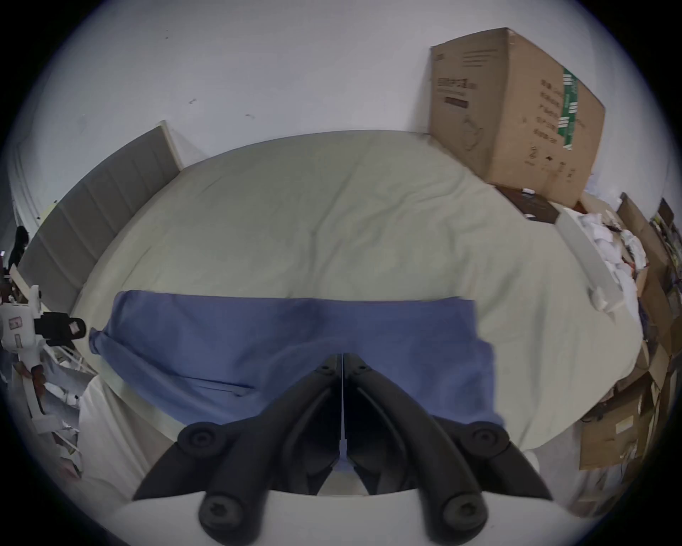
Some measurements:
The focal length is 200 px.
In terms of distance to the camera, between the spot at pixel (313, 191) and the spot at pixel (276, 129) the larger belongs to the spot at pixel (276, 129).
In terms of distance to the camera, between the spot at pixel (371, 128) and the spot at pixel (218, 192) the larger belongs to the spot at pixel (371, 128).
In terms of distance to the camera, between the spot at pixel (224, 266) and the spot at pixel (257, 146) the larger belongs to the spot at pixel (257, 146).
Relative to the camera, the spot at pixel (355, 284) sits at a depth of 0.30 m.
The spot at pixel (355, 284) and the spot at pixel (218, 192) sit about 0.61 m from each other.
